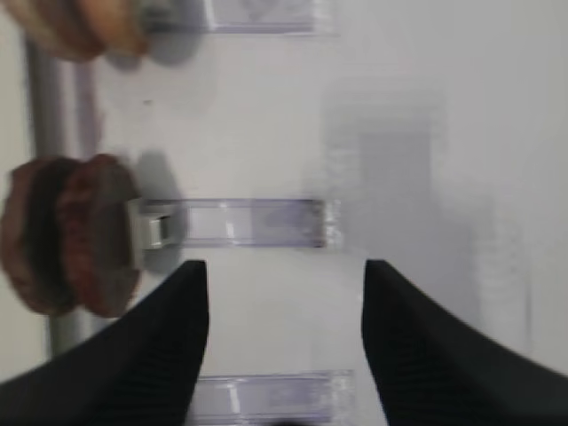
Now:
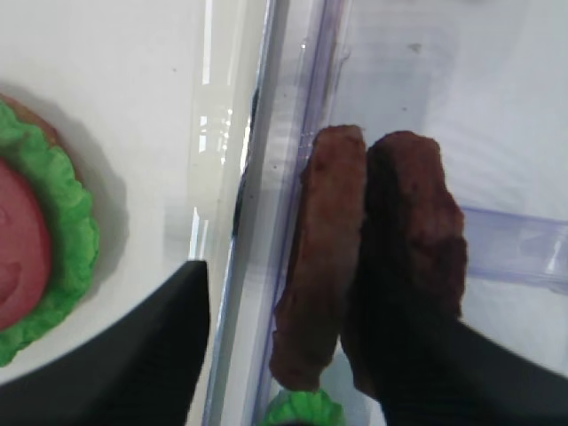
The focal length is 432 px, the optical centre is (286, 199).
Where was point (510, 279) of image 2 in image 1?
[258, 246]
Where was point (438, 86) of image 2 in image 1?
[171, 125]
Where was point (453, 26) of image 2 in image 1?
[170, 87]
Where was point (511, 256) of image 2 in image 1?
[254, 230]
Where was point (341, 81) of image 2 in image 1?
[105, 132]
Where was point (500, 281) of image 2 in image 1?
[251, 249]
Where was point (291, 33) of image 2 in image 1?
[66, 108]
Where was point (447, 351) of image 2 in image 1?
on the gripper
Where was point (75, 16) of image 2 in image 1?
out of view
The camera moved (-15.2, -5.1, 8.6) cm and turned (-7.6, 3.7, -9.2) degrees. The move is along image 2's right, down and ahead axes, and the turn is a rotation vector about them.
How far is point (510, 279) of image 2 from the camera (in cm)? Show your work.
Match in image 1: (258, 246)
Lens distortion: small
With the camera's turn undone = (258, 246) rotated by (7.6, -3.7, 9.2) degrees = (228, 182)
Disparity in x = 228 - 510 = -282 px
Pixels from centre = 228 - 286 = -58 px
Depth = (focal length * move right - pixels from centre * move ahead) / disparity = (432 * (-15.2) - (-58) * 8.6) / (-282) = (-6566.4 - (-498.8)) / (-282) = -6067.6 / (-282) = 21.5 cm
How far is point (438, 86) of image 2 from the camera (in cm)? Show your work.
Match in image 1: (171, 125)
Lens distortion: small
With the camera's turn undone = (171, 125) rotated by (7.6, -3.7, 9.2) degrees = (155, 41)
Disparity in x = 155 - 438 = -283 px
Pixels from centre = 155 - 286 = -131 px
Depth = (focal length * move right - pixels from centre * move ahead) / disparity = (432 * (-15.2) - (-131) * 8.6) / (-283) = (-6566.4 - (-1126.6)) / (-283) = -5439.8 / (-283) = 19.2 cm
